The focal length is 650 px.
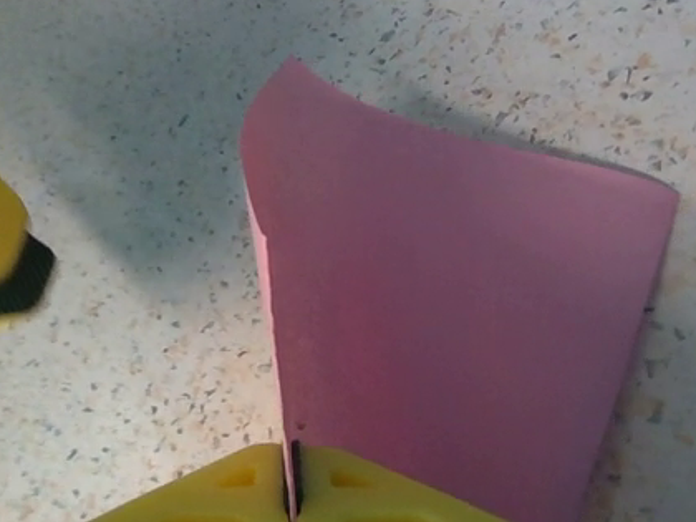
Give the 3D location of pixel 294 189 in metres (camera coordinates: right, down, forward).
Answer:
(-0.014, -0.019, 0.170)

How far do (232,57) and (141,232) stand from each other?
2.98 inches

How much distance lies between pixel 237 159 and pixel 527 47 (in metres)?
0.097

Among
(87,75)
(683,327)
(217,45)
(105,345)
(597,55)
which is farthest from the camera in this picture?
(87,75)

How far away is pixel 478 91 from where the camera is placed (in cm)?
17.8

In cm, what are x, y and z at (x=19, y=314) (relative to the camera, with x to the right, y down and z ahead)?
(-7.4, 1.2, 13.9)

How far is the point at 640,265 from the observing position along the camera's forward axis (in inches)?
5.47

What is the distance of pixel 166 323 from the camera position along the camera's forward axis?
0.202m

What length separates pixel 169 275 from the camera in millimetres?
211

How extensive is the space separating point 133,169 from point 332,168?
10.8cm

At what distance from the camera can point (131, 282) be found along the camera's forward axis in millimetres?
220

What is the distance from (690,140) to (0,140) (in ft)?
1.011

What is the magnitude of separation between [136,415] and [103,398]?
0.058 ft

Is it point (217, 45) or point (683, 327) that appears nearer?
point (683, 327)

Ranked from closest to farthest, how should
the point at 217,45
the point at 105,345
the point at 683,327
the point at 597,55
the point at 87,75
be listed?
the point at 683,327 → the point at 597,55 → the point at 105,345 → the point at 217,45 → the point at 87,75

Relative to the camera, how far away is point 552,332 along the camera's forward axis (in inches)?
5.52

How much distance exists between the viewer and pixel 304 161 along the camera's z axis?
176 mm

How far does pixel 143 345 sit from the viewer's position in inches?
8.04

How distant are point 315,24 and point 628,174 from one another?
0.124 metres

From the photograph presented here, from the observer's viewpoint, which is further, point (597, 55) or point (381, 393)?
point (597, 55)

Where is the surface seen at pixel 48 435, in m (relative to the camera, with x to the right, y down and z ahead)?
(-0.100, 0.058, 0.209)

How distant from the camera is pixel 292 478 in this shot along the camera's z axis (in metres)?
0.078
